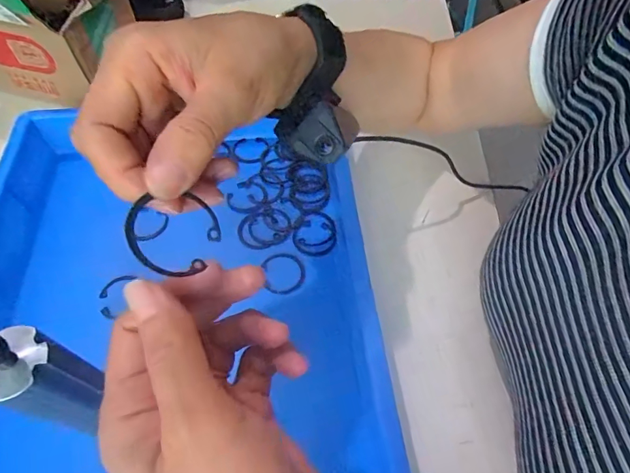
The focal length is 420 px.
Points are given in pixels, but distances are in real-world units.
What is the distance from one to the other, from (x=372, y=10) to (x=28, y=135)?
1.530 ft

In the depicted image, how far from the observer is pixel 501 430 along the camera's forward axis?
27.9 cm

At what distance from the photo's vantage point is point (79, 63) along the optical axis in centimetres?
40.9

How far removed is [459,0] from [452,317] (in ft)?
5.913

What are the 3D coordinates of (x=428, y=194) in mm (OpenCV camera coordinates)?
(104, -39, 387)

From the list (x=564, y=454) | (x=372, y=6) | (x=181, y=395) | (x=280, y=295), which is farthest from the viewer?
(x=372, y=6)

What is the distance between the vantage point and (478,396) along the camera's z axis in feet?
0.959

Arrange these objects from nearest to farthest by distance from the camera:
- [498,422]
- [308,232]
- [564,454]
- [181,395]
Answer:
[181,395] → [564,454] → [498,422] → [308,232]

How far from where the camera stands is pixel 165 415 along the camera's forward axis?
0.132 meters

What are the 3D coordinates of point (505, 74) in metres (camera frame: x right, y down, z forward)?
(0.133, -0.113, 0.294)

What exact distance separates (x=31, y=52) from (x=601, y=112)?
479 mm

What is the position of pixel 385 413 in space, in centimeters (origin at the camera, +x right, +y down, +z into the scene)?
(4.7, 11.9, 28.4)

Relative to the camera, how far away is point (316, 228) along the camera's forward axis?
14.35 inches

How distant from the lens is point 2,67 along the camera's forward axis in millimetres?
441

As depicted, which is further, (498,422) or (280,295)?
(280,295)

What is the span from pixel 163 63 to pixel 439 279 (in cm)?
25.6

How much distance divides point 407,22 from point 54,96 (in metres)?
0.483

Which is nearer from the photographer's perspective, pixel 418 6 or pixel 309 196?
pixel 309 196

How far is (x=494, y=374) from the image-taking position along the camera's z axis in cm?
30.0

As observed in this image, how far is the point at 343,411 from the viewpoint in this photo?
0.284 m

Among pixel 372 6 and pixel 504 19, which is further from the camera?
pixel 372 6

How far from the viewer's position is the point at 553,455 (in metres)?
0.205

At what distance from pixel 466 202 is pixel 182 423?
32.5 cm
